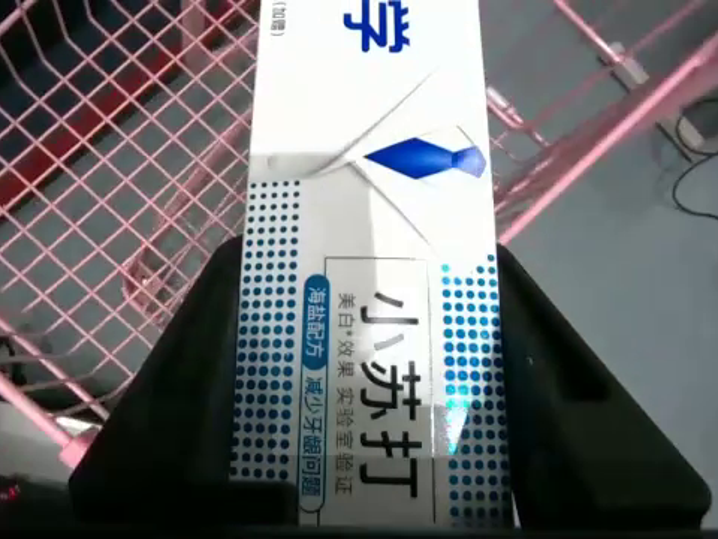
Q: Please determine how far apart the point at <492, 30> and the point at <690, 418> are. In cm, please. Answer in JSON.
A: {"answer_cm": 95.8}
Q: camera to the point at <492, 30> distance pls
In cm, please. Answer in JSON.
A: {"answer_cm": 113.8}
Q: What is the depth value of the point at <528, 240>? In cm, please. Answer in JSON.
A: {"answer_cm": 109.8}
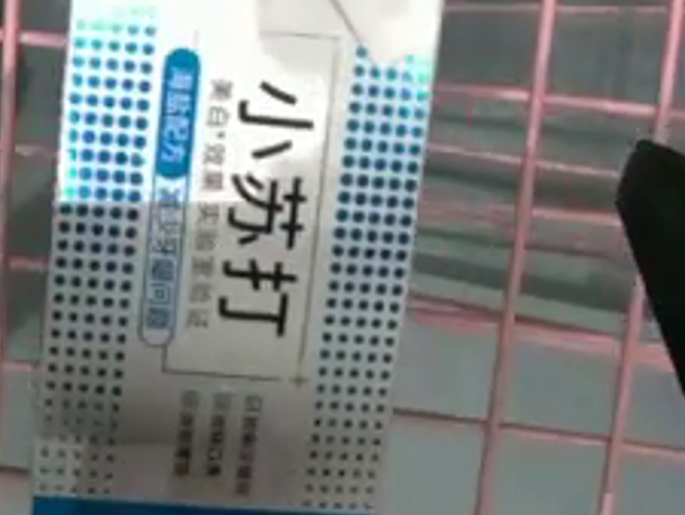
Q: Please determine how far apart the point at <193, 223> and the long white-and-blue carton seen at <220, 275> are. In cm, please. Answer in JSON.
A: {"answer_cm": 1.0}
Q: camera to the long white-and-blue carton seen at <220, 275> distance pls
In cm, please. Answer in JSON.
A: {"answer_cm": 16.7}
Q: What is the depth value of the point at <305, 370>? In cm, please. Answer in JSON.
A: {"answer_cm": 17.4}
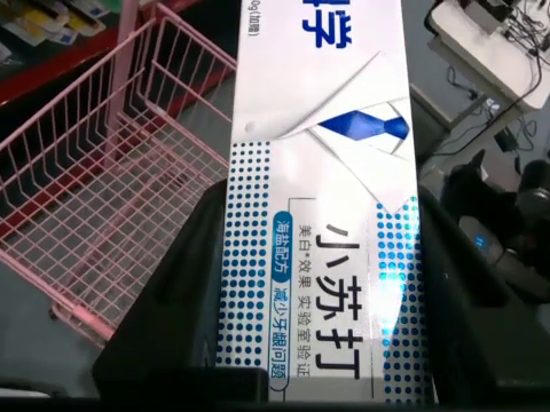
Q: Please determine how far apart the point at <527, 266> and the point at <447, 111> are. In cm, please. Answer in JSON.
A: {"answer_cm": 99.9}
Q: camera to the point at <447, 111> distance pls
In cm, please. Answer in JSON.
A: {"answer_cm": 210.2}
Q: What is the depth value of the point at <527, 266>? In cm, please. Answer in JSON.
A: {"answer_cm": 146.2}
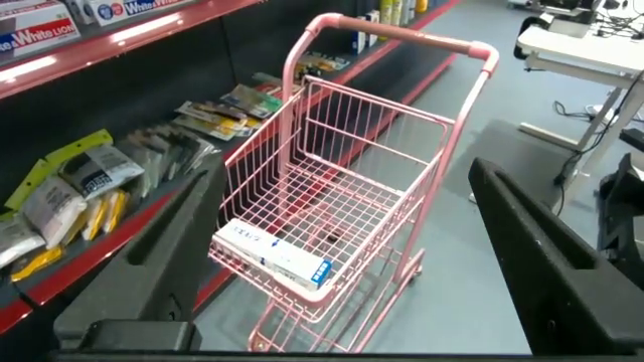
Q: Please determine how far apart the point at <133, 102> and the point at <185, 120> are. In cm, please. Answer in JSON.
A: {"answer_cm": 16.0}
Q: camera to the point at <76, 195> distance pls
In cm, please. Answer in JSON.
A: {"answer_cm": 80.8}
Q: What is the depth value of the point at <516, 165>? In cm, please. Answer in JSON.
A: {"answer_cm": 173.1}
